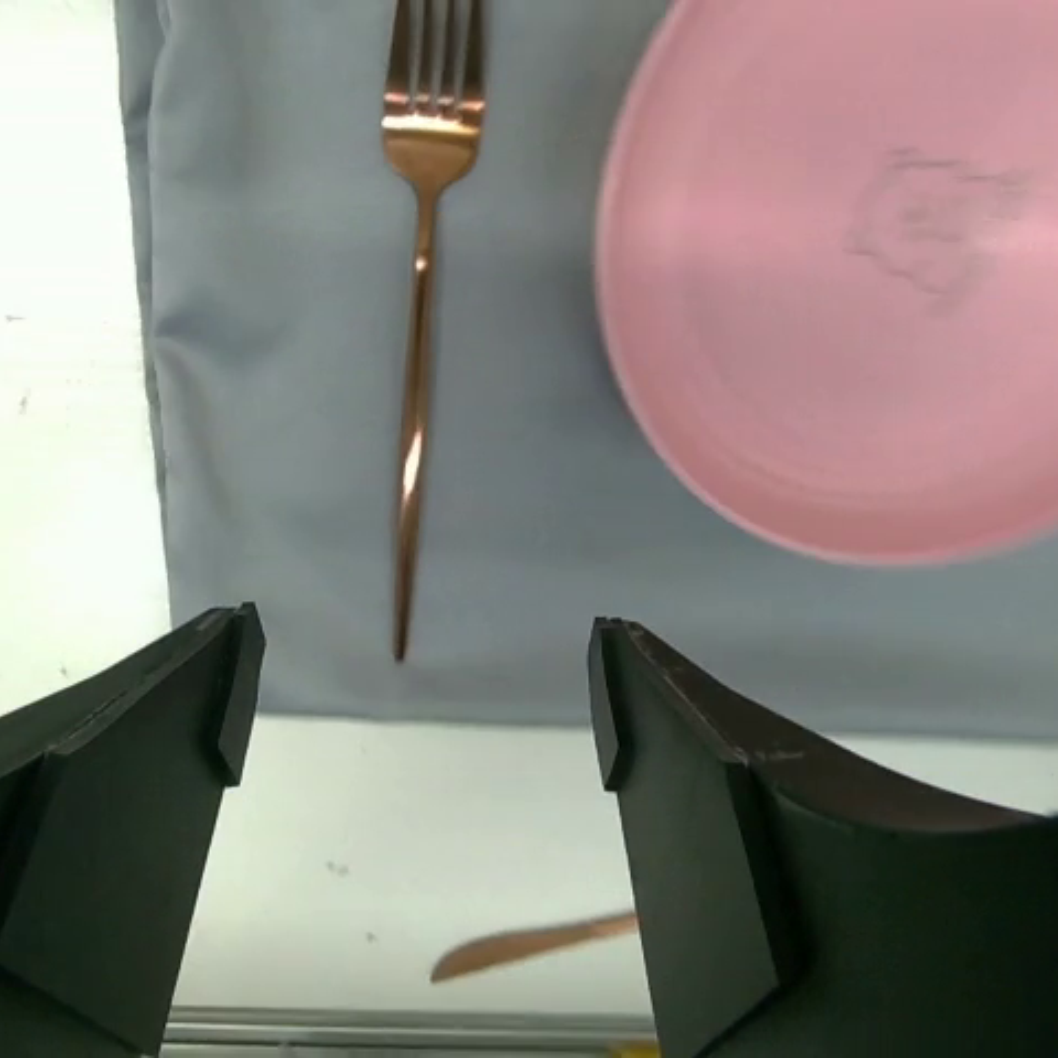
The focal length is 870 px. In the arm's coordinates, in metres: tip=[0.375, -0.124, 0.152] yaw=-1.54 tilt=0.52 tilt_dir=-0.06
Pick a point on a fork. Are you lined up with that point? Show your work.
Fork: pixel (433, 122)
Spot straight below the gripper: (415, 440)
Error right in the image ≈ 0.006 m
Error up in the image ≈ 0.091 m
Image right, in the arm's axes = (cos(yaw), sin(yaw)) = (cos(-1.54), sin(-1.54)) = (0.031, -1.000)
Image up, in the arm's axes = (-sin(yaw), cos(yaw)) = (1.000, 0.031)
Move = error right * image right + error up * image up = 0.006 * (0.031, -1.000) + 0.091 * (1.000, 0.031) = (0.091, -0.003) m
New position = tip + move = (0.375, -0.124) + (0.091, -0.003) = (0.466, -0.127) m
Distance to move = sqrt(0.091^2 + (-0.003)^2) = 0.091 m
Lined up (within 0.02 m)? 0.091 >= 0.02, so no
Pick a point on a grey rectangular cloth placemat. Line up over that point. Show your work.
Grey rectangular cloth placemat: pixel (274, 219)
Spot straight below the gripper: (415, 440)
Error right in the image ≈ -0.040 m
Error up in the image ≈ 0.066 m
Image right, in the arm's axes = (cos(yaw), sin(yaw)) = (cos(-1.54), sin(-1.54)) = (0.031, -1.000)
Image up, in the arm's axes = (-sin(yaw), cos(yaw)) = (1.000, 0.031)
Move = error right * image right + error up * image up = -0.040 * (0.031, -1.000) + 0.066 * (1.000, 0.031) = (0.065, 0.042) m
New position = tip + move = (0.375, -0.124) + (0.065, 0.042) = (0.440, -0.082) m
Distance to move = sqrt(0.065^2 + 0.042^2) = 0.077 m
Lined up before the move (within 0.02 m)? 0.077 >= 0.02, so no
